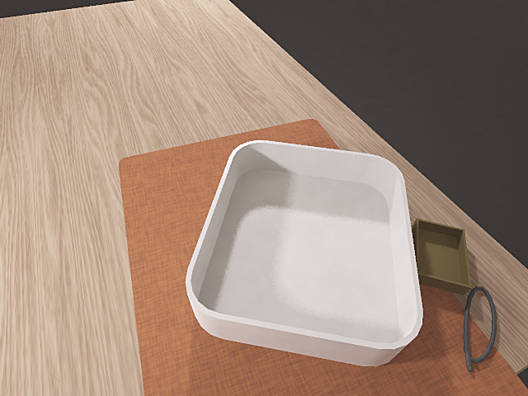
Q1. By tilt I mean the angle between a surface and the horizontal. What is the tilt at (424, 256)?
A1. 0°

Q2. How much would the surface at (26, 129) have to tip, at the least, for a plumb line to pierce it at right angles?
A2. 0°

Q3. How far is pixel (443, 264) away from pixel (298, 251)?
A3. 20 centimeters

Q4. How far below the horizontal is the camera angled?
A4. 49°

